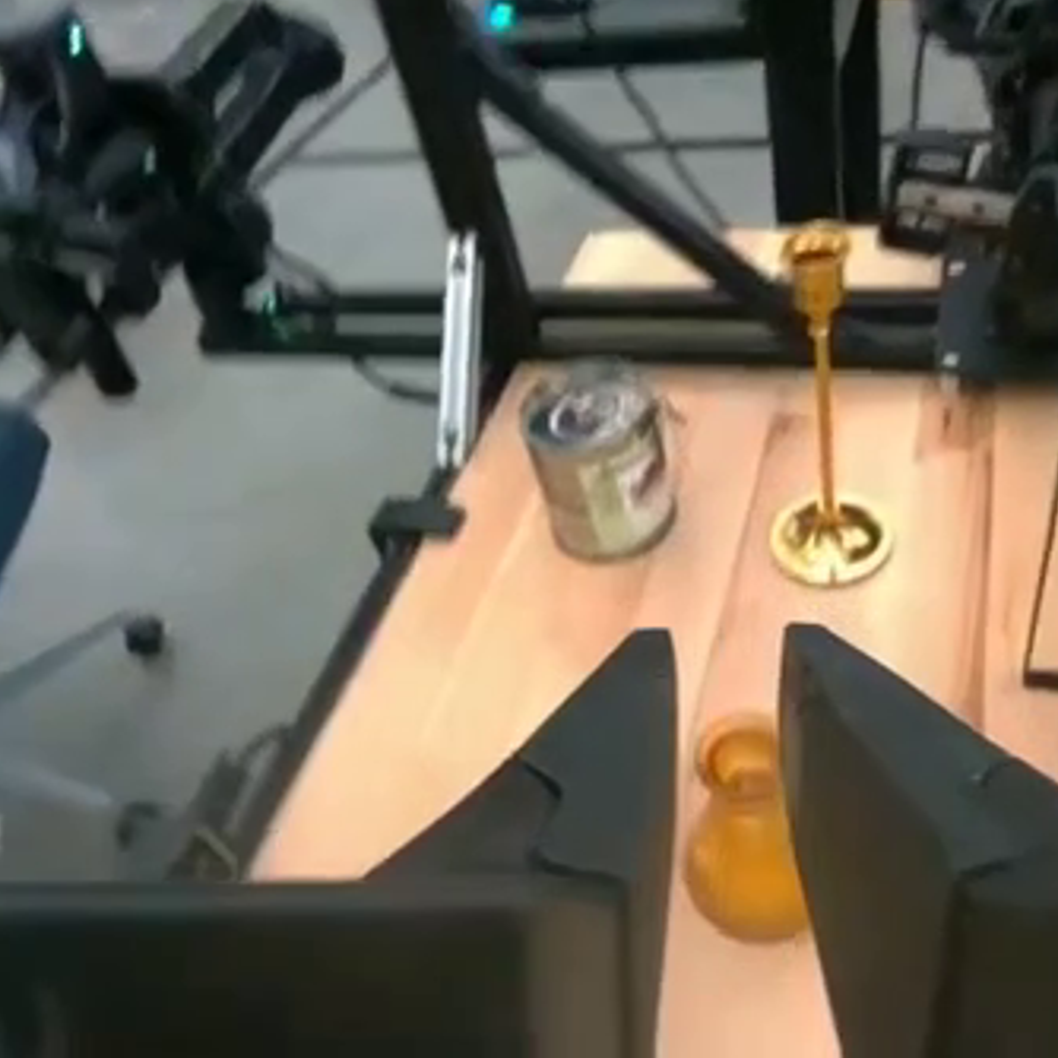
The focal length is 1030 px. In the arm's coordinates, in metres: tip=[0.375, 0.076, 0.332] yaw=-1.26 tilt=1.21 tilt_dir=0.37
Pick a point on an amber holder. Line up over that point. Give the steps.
Amber holder: pixel (723, 831)
Going straight down, the gripper lands: below the picture
Error right in the picture ≈ -0.023 m
Error up in the picture ≈ 0.155 m
Picture right, in the arm's axes = (cos(yaw), sin(yaw)) = (cos(-1.26), sin(-1.26)) = (0.306, -0.952)
Picture up, in the arm's axes = (-sin(yaw), cos(yaw)) = (0.952, 0.306)
Move = error right × picture right + error up × picture up = -0.023 × (0.306, -0.952) + 0.155 × (0.952, 0.306) = (0.141, 0.069) m
New position = tip + move = (0.375, 0.076) + (0.141, 0.069) = (0.516, 0.145) m
Length of the move = √(0.141² + 0.069²) = 0.157 m
Lined up before moving (within 0.02 m)? 0.157 ≥ 0.02, so no
